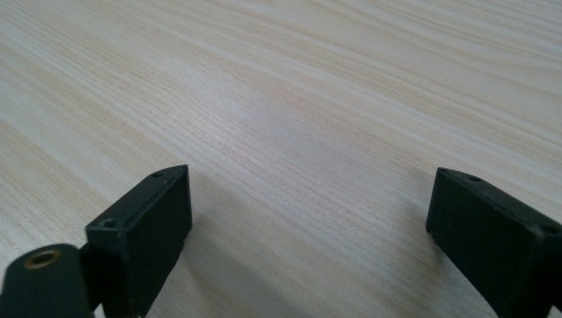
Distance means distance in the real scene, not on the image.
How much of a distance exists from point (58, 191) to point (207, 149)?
0.058 meters

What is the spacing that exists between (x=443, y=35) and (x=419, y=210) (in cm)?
10.0

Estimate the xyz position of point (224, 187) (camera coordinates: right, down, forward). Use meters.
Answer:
(-0.021, 0.011, 0.110)

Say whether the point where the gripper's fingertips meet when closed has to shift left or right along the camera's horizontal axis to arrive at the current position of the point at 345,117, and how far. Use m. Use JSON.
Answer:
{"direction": "right", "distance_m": 0.019}

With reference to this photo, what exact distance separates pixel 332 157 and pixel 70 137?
0.359ft

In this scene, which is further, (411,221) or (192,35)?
(192,35)

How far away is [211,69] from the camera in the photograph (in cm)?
13.8

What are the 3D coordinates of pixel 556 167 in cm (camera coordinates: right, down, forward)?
(10.8, 0.3, 11.2)

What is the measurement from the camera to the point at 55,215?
0.343ft

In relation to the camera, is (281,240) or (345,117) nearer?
(281,240)

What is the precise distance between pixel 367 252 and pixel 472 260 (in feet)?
0.110

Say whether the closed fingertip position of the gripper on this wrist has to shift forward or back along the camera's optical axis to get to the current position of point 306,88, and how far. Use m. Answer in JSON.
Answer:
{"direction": "forward", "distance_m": 0.020}

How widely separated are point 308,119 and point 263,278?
2.60 inches

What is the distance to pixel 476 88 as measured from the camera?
0.132 metres

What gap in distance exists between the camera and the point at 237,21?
0.155m

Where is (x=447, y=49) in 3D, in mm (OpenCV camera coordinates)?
(84, -55, 144)

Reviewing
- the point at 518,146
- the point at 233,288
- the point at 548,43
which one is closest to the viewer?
the point at 233,288

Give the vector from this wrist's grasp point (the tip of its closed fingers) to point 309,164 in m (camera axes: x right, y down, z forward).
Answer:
(0.003, -0.004, 0.002)

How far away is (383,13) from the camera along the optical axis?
15.8cm

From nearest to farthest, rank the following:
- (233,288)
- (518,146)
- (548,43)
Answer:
(233,288)
(518,146)
(548,43)

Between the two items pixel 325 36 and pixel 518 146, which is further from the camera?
pixel 325 36

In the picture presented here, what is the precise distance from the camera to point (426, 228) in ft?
0.335

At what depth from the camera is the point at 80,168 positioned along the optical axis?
0.114 meters

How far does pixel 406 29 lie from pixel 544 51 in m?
0.067

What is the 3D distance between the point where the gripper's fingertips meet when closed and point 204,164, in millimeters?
39

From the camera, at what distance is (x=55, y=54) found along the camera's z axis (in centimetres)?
14.3

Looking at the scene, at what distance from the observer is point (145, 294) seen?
0.061 meters
